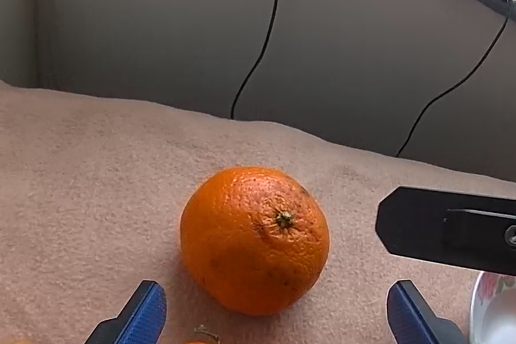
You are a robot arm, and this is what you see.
Give your best guess for how wide the orange at (253, 233) is.
That'd be about 0.069 metres.
How far are the plate at (506, 305) and the orange at (253, 233) from each other?
It's about 0.207 metres.
From this vantage point, how far off is the plate?
The depth is 0.213 metres.
